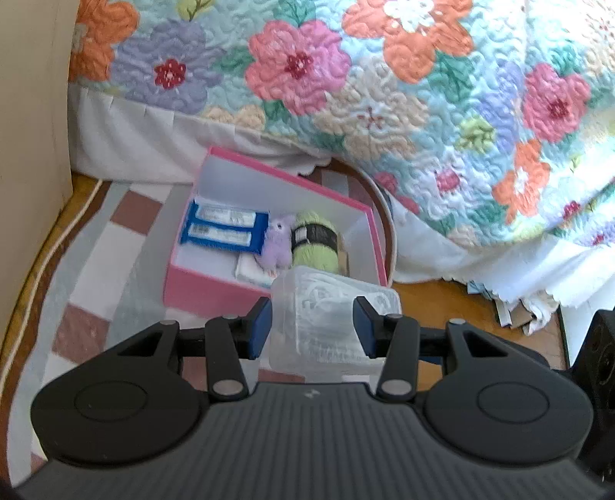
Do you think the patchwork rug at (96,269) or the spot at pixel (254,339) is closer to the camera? The spot at pixel (254,339).
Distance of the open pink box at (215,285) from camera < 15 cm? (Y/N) N.
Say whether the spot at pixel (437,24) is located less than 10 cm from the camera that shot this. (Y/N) N.
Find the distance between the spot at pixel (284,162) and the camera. 51.6 cm.
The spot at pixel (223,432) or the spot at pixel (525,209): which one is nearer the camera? The spot at pixel (223,432).
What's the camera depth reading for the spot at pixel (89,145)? 31.4 cm.
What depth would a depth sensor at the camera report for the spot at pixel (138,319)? 29.6 cm.
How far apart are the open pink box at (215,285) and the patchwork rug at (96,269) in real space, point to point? 18.3 cm.
